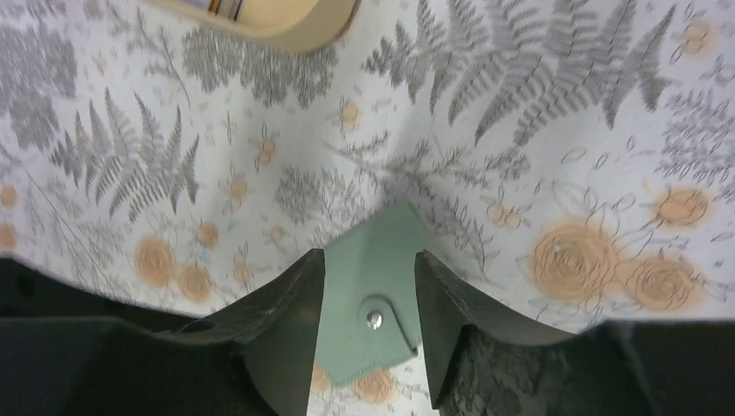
Of the soft green fold-open card holder seen at column 371, row 255 and the floral table cover seen at column 203, row 151, the object with the larger distance to the gripper's fingertips is the floral table cover.
To avoid the beige oval tray seen at column 304, row 30, the gripper should sidestep right.
For the beige oval tray seen at column 304, row 30 versus the soft green fold-open card holder seen at column 371, row 255 in the camera frame, the vertical direction is up.
